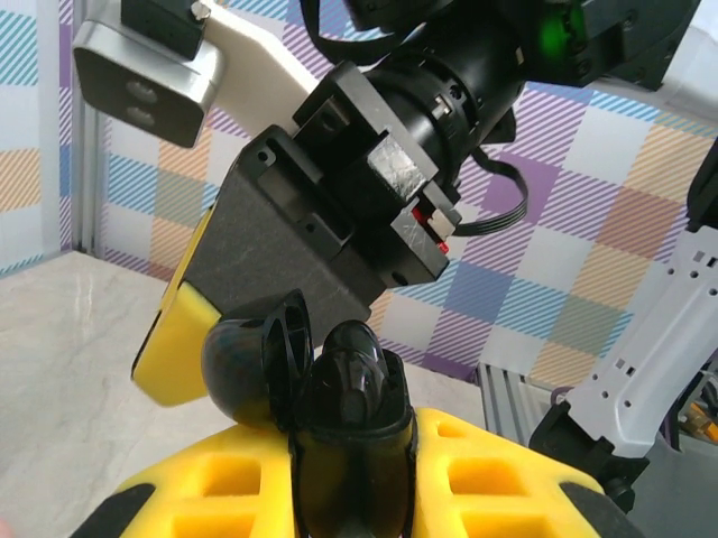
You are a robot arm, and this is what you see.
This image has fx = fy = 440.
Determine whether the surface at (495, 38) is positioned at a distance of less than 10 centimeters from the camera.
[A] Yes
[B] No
[B] No
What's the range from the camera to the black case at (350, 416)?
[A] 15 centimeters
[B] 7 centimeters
[B] 7 centimeters
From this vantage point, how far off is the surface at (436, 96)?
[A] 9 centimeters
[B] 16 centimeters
[B] 16 centimeters
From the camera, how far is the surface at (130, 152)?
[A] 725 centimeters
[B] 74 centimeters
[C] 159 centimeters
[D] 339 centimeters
[B] 74 centimeters
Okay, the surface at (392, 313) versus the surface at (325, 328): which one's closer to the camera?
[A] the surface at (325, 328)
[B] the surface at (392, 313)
[A] the surface at (325, 328)
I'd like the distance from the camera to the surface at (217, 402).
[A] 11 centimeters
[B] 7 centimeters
[B] 7 centimeters
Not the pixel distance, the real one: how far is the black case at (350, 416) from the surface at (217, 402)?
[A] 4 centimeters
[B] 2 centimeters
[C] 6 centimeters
[B] 2 centimeters
